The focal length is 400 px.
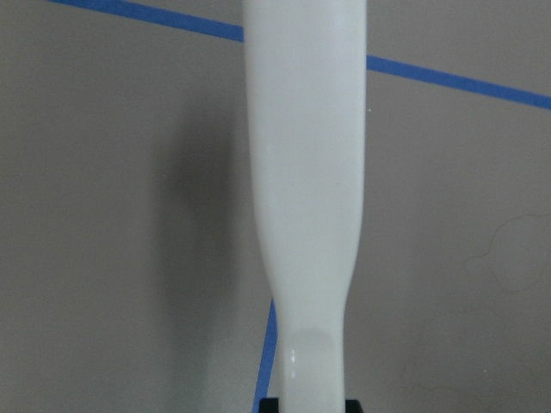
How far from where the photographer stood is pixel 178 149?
0.925 feet

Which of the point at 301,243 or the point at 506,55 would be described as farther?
the point at 506,55

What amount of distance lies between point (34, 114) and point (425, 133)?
11.12 inches

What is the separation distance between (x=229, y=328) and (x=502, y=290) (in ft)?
0.782

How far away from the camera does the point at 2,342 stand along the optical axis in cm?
27.9

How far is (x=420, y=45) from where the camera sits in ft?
0.994

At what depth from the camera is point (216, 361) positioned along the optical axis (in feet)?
1.015

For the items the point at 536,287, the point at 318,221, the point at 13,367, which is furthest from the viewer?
the point at 536,287

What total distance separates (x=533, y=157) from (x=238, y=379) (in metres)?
0.304

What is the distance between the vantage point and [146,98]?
273mm

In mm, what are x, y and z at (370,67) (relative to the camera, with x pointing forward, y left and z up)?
(299, -71, 104)

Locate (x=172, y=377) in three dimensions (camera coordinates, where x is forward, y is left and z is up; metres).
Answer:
(0.304, 0.079, -0.132)

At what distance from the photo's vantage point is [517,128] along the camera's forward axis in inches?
12.92

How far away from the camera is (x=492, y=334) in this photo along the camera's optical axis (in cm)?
35.3

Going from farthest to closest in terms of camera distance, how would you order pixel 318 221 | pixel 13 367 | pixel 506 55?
pixel 506 55, pixel 13 367, pixel 318 221

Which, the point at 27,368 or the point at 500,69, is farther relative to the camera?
the point at 500,69

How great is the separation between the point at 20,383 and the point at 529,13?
0.478 metres

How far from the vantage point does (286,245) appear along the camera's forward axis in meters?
0.118

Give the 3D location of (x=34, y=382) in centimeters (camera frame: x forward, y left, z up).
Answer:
(28.6, 17.5, -12.8)

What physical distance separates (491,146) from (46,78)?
1.101ft

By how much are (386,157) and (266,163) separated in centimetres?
21.5

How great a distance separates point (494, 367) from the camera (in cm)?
35.8

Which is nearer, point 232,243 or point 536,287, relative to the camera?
point 232,243
